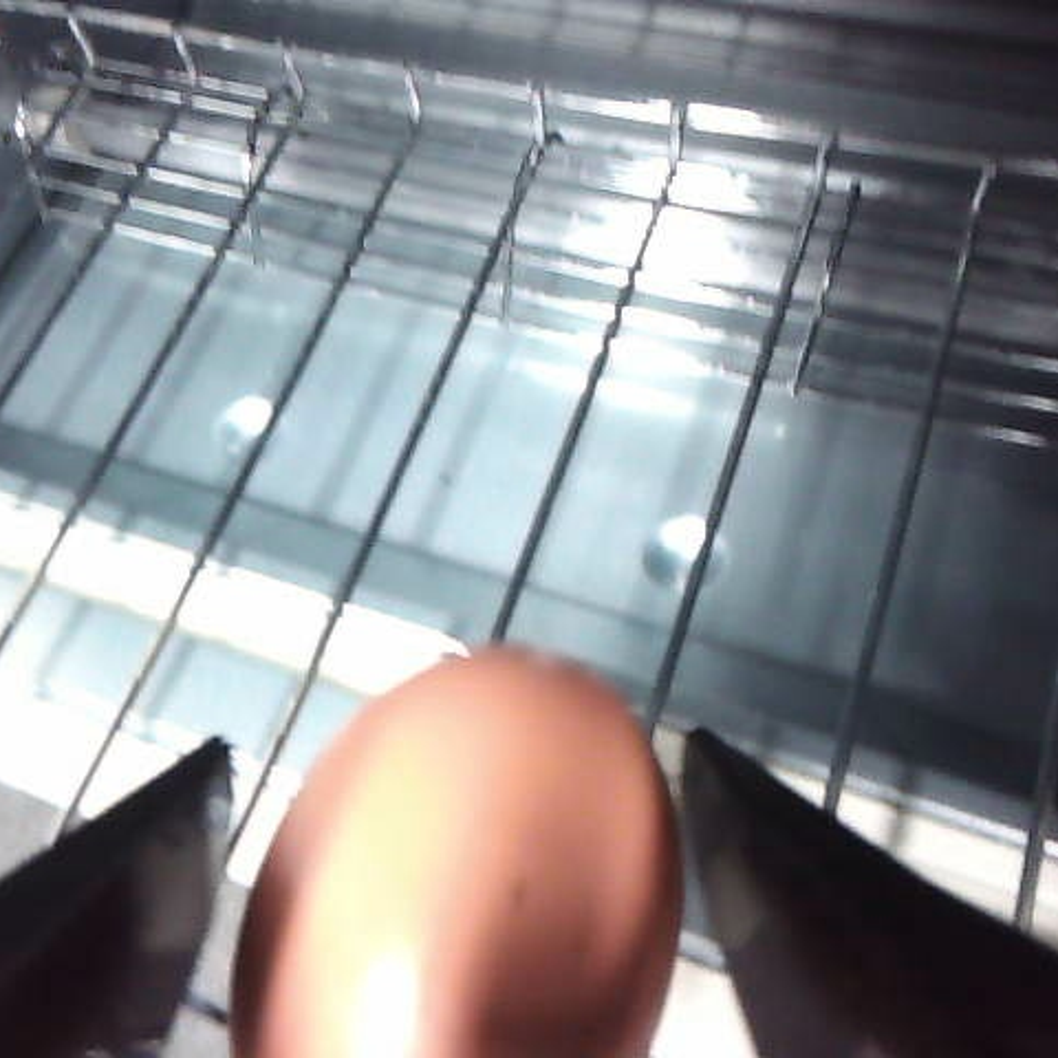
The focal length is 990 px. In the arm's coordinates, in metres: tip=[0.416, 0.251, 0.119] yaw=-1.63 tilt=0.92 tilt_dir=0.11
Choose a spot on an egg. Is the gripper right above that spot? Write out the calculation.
Egg: at (463, 869)
Going straight down, the gripper lands at: (464, 764)
Error right in the image ≈ 0.004 m
Error up in the image ≈ -0.017 m
Image right, in the arm's axes = (cos(yaw), sin(yaw)) = (cos(-1.63), sin(-1.63)) = (-0.059, -0.998)
Image up, in the arm's axes = (-sin(yaw), cos(yaw)) = (0.998, -0.059)
Move = error right * image right + error up * image up = 0.004 * (-0.059, -0.998) + (-0.017) * (0.998, -0.059) = (-0.017, -0.003) m
Goal = tip + move = (0.416, 0.251) + (-0.017, -0.003) = (0.399, 0.248) m
Distance to move = sqrt((-0.017)^2 + (-0.003)^2) = 0.017 m
Lined up (within 0.02 m)? 0.017 < 0.02, so yes
